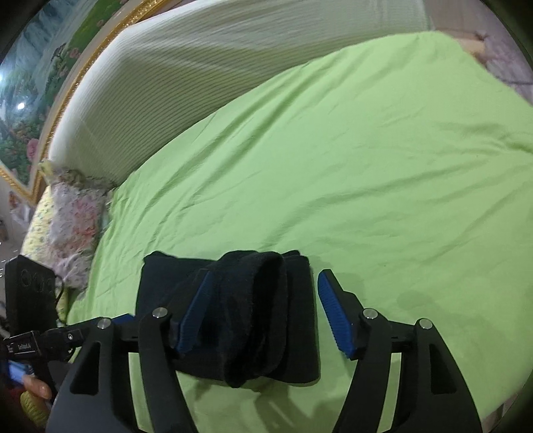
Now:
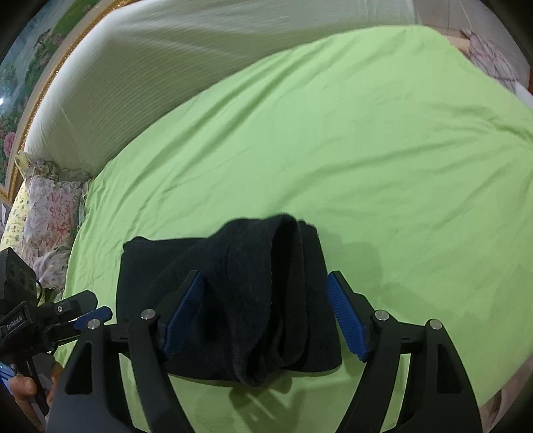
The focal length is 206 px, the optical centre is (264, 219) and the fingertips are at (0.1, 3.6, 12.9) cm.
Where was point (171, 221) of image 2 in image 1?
[188, 237]
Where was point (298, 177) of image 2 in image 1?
[300, 205]
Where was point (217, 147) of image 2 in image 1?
[232, 167]
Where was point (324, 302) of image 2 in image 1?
[308, 324]
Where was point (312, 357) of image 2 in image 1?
[290, 369]
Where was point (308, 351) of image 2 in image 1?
[287, 364]
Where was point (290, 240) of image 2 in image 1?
[276, 274]
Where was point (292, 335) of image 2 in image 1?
[273, 349]
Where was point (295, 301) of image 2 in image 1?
[279, 322]
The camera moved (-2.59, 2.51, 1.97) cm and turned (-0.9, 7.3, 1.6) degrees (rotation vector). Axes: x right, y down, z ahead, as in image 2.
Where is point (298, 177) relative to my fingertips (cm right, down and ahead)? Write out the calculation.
In image 1: (300, 205)
Lens distortion: small
Without the rotation = (300, 205) rotated by (0.9, -7.3, -1.6) degrees = (273, 201)
Parallax in x = 273 - 298 = -25 px
Pixels from centre = 273 - 264 = 9 px
Depth = (focal length * move right - pixels from centre * move ahead) / parallax = (206 * (-2.59) - 9 * 1.97) / (-25) = (-533.54 - 17.73) / (-25) = -551.27 / (-25) = 22.1 cm
Right of the camera: about 3.8 cm
Down from the camera: about -4.6 cm
From the fingertips = (right, down, depth) - fingertips = (3.8, -4.6, 22.1) - (0.1, 3.6, 12.9) = (3.7, -8.2, 9.2) cm
Between the fingers? no
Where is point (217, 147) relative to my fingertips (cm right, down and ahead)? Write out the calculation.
In image 1: (232, 167)
Lens distortion: too large to triangulate
Depth by eye: about 31.7 cm
Right of the camera: about -7.7 cm
Down from the camera: about -11.8 cm
From the fingertips = (right, down, depth) - fingertips = (-7.7, -11.8, 31.7) - (0.1, 3.6, 12.9) = (-7.8, -15.4, 18.8) cm
Between the fingers? no
